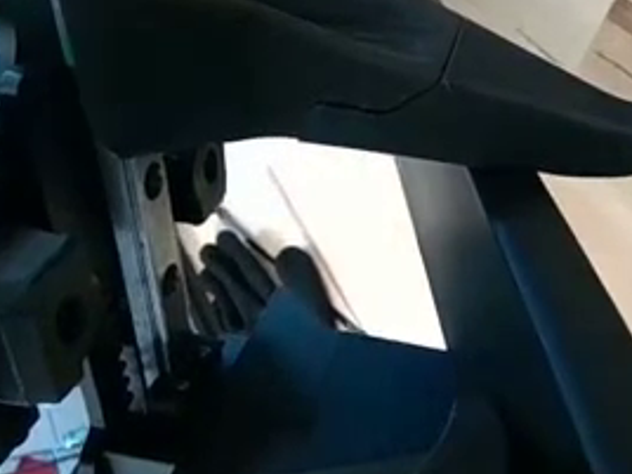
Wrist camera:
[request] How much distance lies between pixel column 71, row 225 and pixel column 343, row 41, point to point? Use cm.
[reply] 5.4 centimeters
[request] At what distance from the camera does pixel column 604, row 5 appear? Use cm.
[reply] 26.8 centimeters
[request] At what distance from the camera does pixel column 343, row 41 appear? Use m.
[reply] 0.103 meters
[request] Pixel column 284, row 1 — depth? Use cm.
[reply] 11.0 centimeters
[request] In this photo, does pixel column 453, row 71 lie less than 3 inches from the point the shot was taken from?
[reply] Nope
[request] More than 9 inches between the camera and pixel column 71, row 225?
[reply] Nope
